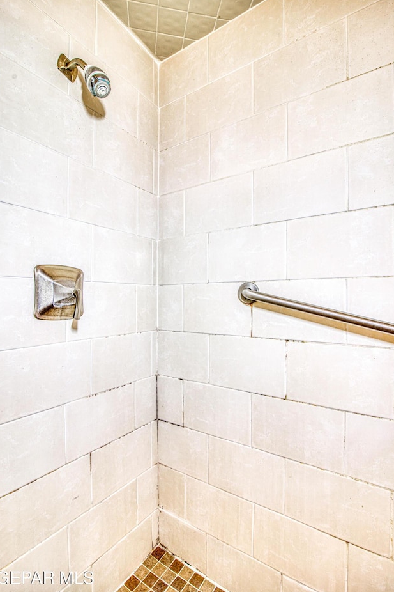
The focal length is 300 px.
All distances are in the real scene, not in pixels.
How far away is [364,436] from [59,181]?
1.09m

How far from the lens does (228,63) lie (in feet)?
3.34

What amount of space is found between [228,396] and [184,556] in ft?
2.14

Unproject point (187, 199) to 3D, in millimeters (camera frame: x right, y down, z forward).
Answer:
(-35, -358, 1106)

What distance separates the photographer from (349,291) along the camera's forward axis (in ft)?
2.65

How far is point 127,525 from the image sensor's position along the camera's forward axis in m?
1.03

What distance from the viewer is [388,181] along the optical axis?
76cm

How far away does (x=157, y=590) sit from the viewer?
3.20ft

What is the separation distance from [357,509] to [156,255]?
102 centimetres

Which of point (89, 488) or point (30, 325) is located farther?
point (89, 488)

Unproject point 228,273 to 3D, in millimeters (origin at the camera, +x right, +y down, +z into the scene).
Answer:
(109, -76, 1003)

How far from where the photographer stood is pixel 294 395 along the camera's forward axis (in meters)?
0.88

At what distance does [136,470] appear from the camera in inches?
42.4

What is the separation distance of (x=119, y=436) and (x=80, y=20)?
132 centimetres

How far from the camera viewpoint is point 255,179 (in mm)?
960

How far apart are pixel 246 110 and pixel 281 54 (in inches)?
7.0

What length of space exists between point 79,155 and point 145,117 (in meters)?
0.38

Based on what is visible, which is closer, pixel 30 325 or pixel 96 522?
pixel 30 325

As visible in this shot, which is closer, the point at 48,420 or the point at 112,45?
the point at 48,420

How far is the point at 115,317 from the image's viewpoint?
3.29 feet

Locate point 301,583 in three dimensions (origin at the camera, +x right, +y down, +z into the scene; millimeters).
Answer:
(308, 849, 861)
